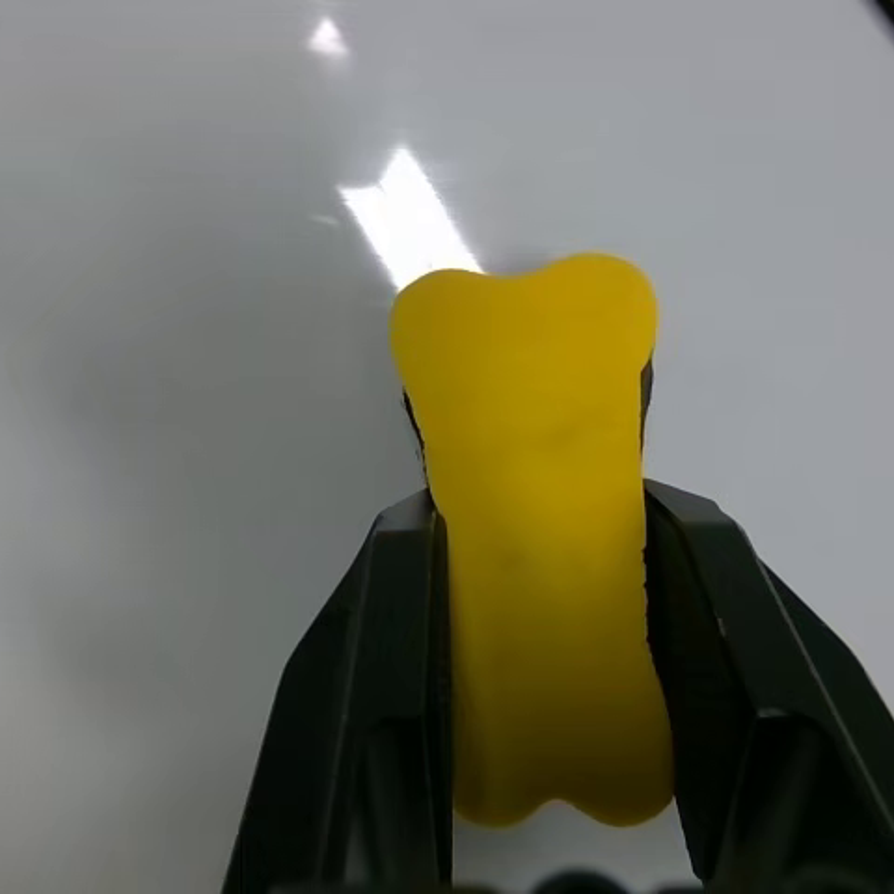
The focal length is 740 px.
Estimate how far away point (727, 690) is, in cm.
6.5
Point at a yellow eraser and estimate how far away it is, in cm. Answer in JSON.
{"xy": [520, 367], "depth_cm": 8.8}
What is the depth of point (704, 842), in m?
0.071
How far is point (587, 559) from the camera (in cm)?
8.0
